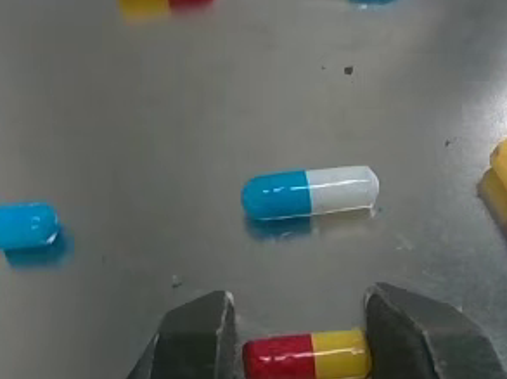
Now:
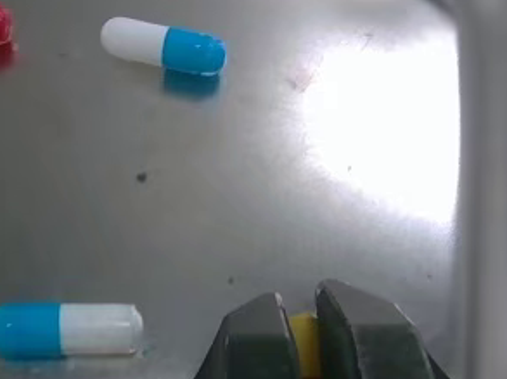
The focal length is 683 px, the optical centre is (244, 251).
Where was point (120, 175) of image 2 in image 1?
[328, 71]
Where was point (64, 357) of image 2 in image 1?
[311, 218]
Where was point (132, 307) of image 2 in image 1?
[367, 168]
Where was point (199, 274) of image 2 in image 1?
[416, 141]
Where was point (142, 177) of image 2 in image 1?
[349, 70]
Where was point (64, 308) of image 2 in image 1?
[310, 173]
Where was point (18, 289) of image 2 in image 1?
[259, 170]
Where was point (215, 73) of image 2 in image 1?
out of view
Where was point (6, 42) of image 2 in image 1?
out of view
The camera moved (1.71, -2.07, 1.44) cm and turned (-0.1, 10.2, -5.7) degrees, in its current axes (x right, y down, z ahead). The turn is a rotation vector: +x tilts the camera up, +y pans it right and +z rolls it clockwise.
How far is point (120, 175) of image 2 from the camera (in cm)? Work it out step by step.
Same point in image 1: (328, 71)
Lens distortion: small
With the camera's turn undone = (328, 71) rotated by (0.1, -10.2, 5.7) degrees = (224, 74)
Shift in x = 224 − 120 = 104 px
Pixels from centre = 224 − 244 = -20 px
Depth = (focal length × move right − pixels from centre × move ahead) / shift = (683 × 1.71 − (-20) × 1.44) / 104 = (1167.93 − (-28.8)) / 104 = 1196.73 / 104 = 11.5 cm
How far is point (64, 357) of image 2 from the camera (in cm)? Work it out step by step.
Same point in image 1: (311, 218)
Lens distortion: small
With the camera's turn undone = (311, 218) rotated by (0.1, -10.2, 5.7) degrees = (192, 218)
Shift in y = 218 − 357 = -139 px
Pixels from centre = 218 − 251 = -33 px
Depth = (focal length × move down − pixels from centre × move ahead) / shift = (683 × (-2.07) − (-33) × 1.44) / (-139) = (-1413.81 − (-47.52)) / (-139) = -1366.29 / (-139) = 9.8 cm
